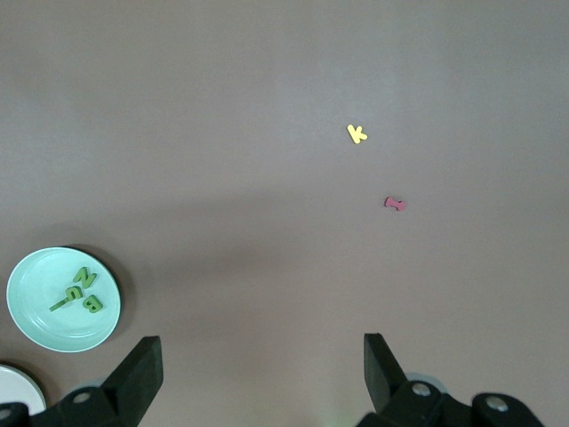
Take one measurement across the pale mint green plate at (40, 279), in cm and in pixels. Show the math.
True size ~ 19.4 cm
Edge pixels: (63, 247), (63, 351)
Apparent size = 351 - 247 = 104 px
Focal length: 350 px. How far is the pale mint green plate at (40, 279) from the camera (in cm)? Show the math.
Distance = focal length * true size / apparent size = 350 * 19.4 / 104 = 65.3 cm
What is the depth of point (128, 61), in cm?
55.8
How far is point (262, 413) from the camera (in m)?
0.68
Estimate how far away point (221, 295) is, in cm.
63.1
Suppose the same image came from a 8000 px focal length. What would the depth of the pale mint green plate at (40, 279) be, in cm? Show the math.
Distance = focal length * true size / apparent size = 8000 * 19.4 / 104 = 1492.3 cm
